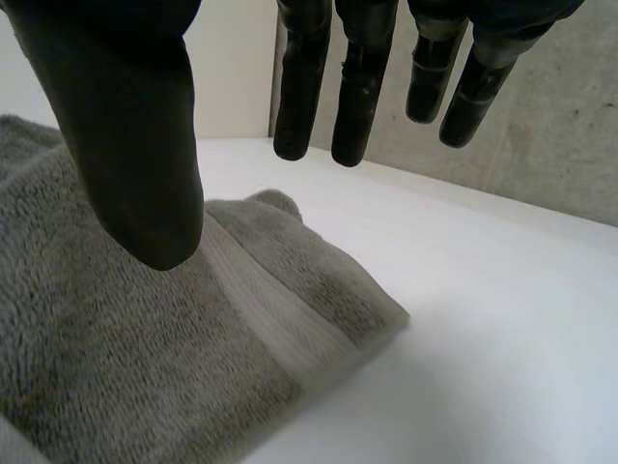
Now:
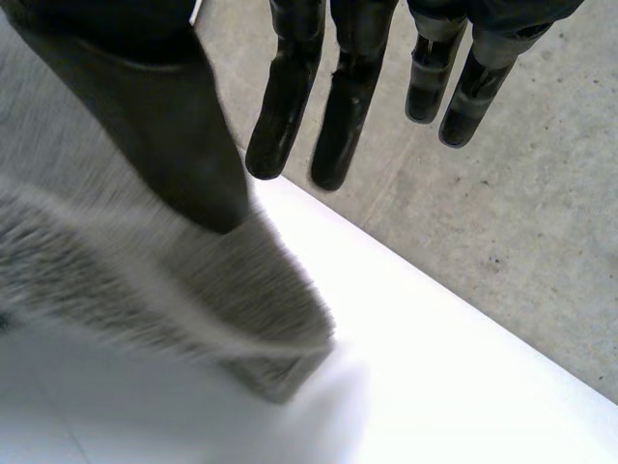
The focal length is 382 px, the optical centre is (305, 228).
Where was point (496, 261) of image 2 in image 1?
out of view
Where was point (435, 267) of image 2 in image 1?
[577, 205]
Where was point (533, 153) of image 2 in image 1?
out of view
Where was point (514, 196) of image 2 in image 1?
out of view
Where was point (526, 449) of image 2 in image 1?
out of view
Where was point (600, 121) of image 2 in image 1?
out of view
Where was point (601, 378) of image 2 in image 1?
out of view
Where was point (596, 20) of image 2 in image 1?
out of view
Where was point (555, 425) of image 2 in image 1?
out of view
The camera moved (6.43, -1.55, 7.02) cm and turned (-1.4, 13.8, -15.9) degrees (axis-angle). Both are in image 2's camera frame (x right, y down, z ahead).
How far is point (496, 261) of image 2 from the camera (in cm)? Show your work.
In image 1: out of view, so can't triangulate
Depth ~ 56.3 cm
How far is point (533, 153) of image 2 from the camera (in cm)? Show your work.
In image 1: out of view, so can't triangulate
Depth ~ 53.2 cm
